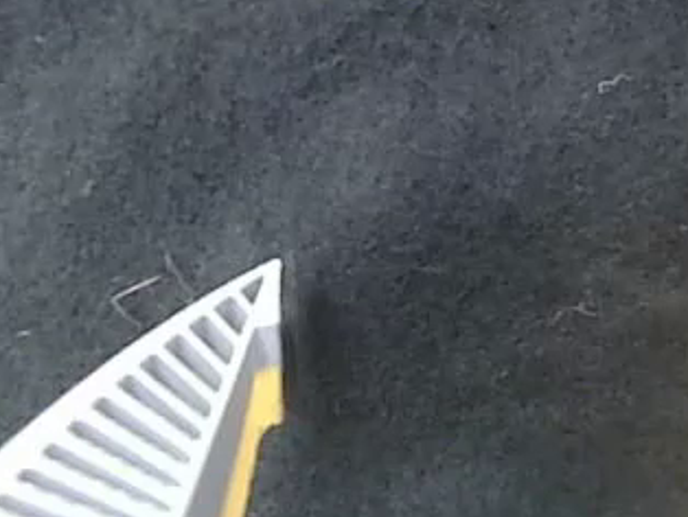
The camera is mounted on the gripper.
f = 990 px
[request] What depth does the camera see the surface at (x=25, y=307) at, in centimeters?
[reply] Roughly 12.8 centimeters
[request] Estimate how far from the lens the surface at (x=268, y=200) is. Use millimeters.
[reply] Roughly 125 millimeters
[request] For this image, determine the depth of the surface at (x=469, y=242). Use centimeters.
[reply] Roughly 12.7 centimeters
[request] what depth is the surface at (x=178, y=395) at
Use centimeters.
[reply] Roughly 10.6 centimeters
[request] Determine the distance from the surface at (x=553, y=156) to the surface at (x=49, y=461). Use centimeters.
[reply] Roughly 6.9 centimeters
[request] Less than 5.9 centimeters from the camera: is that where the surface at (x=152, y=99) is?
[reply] No
